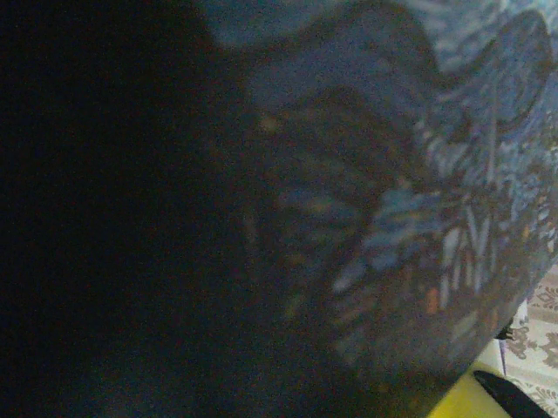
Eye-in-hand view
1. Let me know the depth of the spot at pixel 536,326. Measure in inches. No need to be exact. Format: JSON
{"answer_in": 19}
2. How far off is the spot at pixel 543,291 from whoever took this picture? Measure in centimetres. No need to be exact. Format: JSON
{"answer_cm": 48}
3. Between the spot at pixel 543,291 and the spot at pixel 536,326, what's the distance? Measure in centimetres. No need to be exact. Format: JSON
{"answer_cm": 5}
